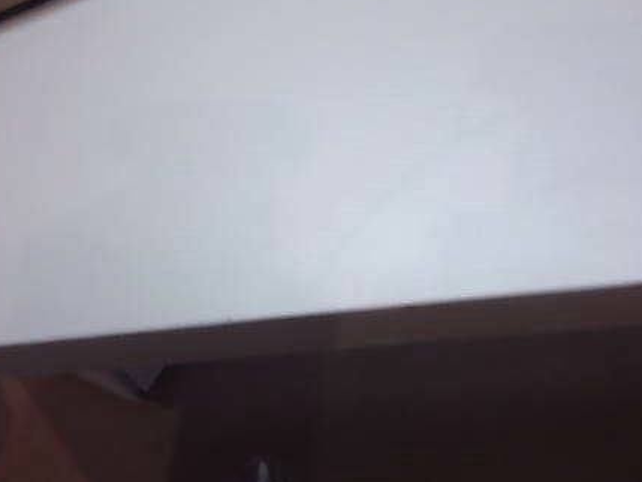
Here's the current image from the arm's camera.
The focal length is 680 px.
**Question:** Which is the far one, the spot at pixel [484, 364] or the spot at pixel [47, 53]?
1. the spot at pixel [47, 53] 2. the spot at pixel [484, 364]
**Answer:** 2.

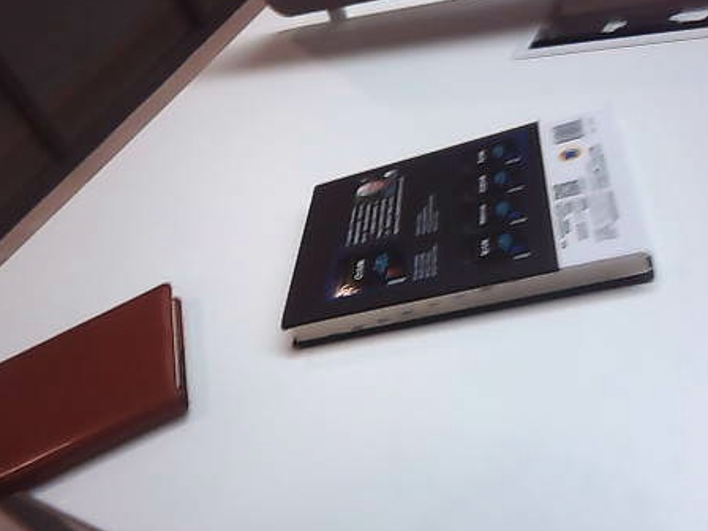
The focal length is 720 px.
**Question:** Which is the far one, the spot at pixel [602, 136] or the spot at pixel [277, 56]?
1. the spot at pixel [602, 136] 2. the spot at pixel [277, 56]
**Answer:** 2.

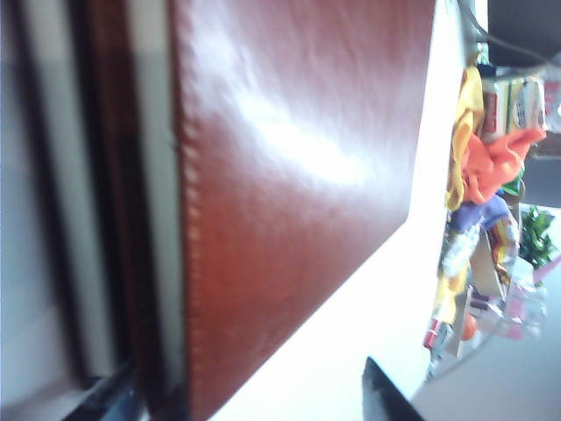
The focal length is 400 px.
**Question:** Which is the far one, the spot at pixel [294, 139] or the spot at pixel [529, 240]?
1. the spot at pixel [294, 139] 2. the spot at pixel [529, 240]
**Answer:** 2.

